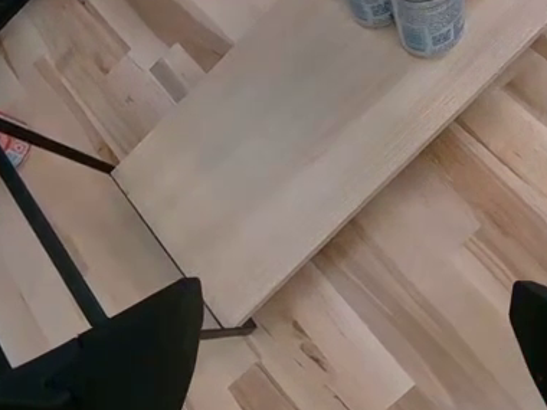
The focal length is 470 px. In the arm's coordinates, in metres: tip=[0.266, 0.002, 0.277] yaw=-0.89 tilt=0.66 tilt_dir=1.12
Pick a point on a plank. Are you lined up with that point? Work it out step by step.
Plank: pixel (317, 110)
Spot straight below the gripper: (451, 317)
Error right in the image ≈ -0.097 m
Error up in the image ≈ 0.173 m
Image right, in the arm's axes = (cos(yaw), sin(yaw)) = (cos(-0.89), sin(-0.89)) = (0.629, -0.777)
Image up, in the arm's axes = (-sin(yaw), cos(yaw)) = (0.777, 0.629)
Move = error right × image right + error up × image up = -0.097 × (0.629, -0.777) + 0.173 × (0.777, 0.629) = (0.073, 0.184) m
New position = tip + move = (0.266, 0.002) + (0.073, 0.184) = (0.339, 0.186) m
Distance to move = √(0.073² + 0.184²) = 0.198 m
Lined up (within 0.02 m)? 0.198 ≥ 0.02, so no
